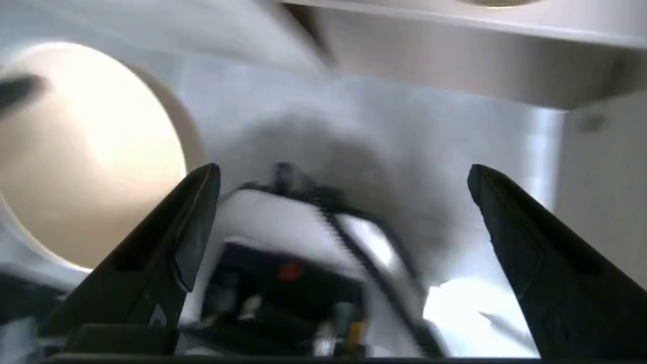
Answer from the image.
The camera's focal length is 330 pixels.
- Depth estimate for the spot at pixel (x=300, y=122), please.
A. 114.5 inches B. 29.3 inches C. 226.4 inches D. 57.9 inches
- B. 29.3 inches
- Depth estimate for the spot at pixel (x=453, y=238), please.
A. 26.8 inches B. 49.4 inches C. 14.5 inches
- A. 26.8 inches
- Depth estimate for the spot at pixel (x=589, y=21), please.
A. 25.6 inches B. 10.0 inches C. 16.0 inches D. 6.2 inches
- B. 10.0 inches
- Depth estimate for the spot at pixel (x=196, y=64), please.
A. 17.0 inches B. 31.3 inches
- B. 31.3 inches
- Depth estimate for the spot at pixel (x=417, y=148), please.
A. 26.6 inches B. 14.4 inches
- A. 26.6 inches
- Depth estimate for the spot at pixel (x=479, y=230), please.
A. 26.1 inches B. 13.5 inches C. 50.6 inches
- A. 26.1 inches
